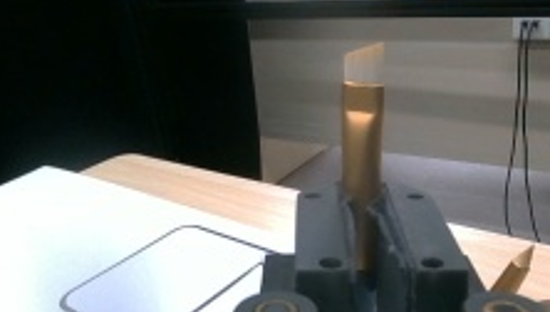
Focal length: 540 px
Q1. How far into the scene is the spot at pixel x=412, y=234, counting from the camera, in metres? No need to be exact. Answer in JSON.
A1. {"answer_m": 0.08}

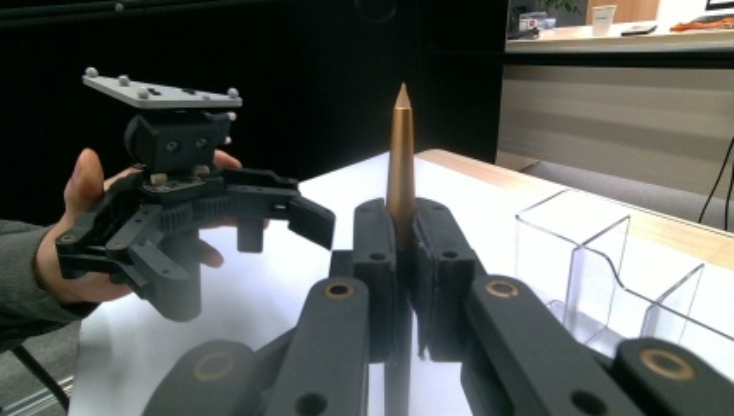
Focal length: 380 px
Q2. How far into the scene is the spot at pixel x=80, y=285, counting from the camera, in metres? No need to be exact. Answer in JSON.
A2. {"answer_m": 0.25}

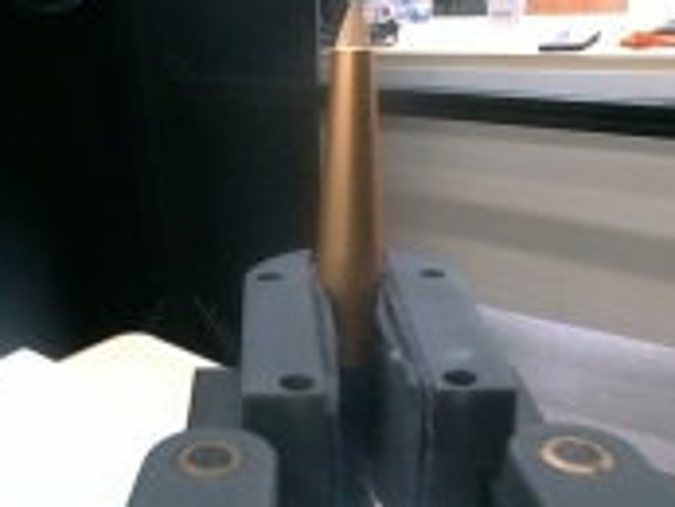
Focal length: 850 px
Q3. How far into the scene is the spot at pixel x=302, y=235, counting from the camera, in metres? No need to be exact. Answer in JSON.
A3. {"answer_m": 1.46}

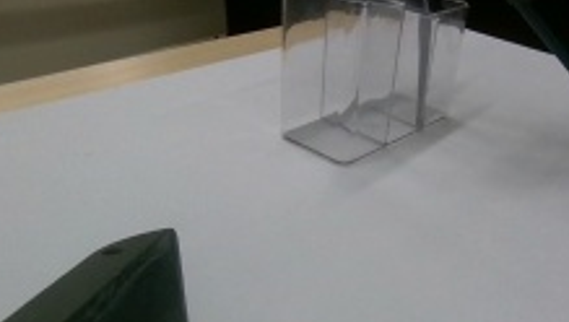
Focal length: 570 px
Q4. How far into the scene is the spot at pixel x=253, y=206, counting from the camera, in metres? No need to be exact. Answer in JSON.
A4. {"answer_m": 0.31}

